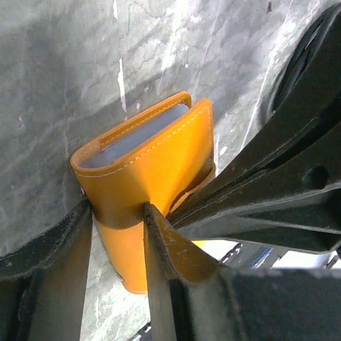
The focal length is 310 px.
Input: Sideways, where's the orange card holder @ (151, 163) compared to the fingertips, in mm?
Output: right 15
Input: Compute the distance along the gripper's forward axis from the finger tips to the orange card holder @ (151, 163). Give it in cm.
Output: 0.8
